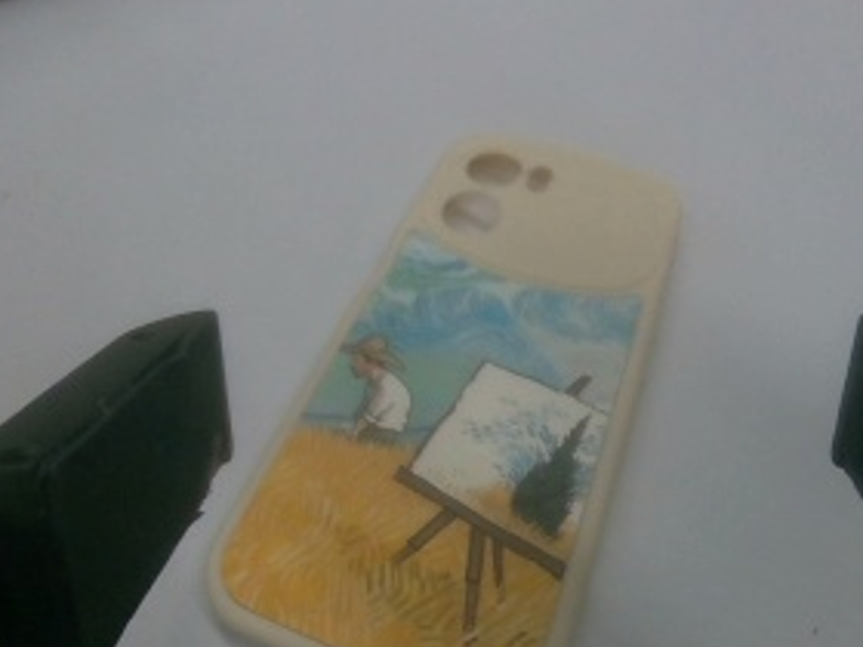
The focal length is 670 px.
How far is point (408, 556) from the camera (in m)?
0.147
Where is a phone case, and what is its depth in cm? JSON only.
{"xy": [408, 546], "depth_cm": 14.8}
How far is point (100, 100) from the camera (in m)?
0.258
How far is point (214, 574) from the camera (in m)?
0.145
